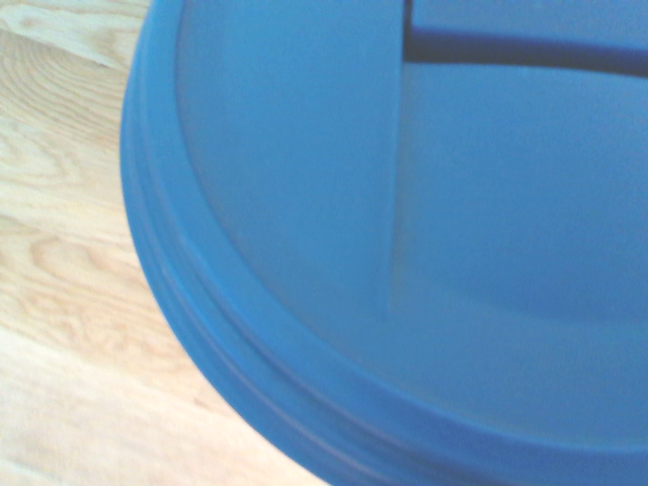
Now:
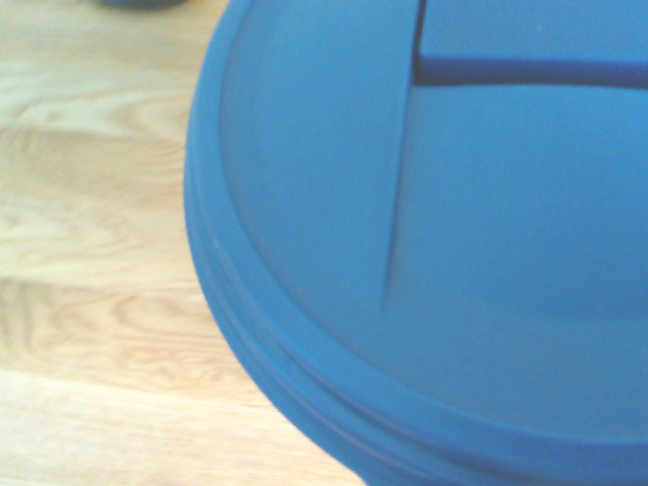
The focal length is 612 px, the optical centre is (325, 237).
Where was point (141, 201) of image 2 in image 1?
[93, 138]
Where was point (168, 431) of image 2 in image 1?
[53, 392]
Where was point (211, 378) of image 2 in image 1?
[114, 345]
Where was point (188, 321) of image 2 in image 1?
[107, 279]
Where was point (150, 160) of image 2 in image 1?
[115, 96]
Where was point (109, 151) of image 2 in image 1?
[74, 76]
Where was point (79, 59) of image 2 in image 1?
out of view
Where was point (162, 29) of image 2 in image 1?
out of view
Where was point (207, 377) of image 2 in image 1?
[110, 343]
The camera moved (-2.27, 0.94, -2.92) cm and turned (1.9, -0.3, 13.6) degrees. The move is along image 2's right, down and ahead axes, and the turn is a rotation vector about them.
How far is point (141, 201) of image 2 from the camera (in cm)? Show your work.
Match in image 1: (93, 138)
Lens distortion: small
With the camera's turn undone = (93, 138) rotated by (-1.9, 0.3, -13.6) degrees = (83, 215)
Shift in x = 83 - 141 = -58 px
Pixels from centre = 83 - 325 = -242 px
Depth = (focal length * move right - pixels from centre * move ahead) / shift = (612 * (-2.27) - (-242) * (-2.92)) / (-58) = (-1389.24 - 706.64) / (-58) = -2095.88 / (-58) = 36.1 cm
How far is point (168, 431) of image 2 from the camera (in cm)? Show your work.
Match in image 1: (53, 392)
Lens distortion: small
With the camera's turn undone = (53, 392) rotated by (-1.9, 0.3, -13.6) degrees = (101, 473)
Shift in x = 101 - 168 = -67 px
Pixels from centre = 101 - 325 = -224 px
Depth = (focal length * move right - pixels from centre * move ahead) / shift = (612 * (-2.27) - (-224) * (-2.92)) / (-67) = (-1389.24 - 654.08) / (-67) = -2043.32 / (-67) = 30.5 cm
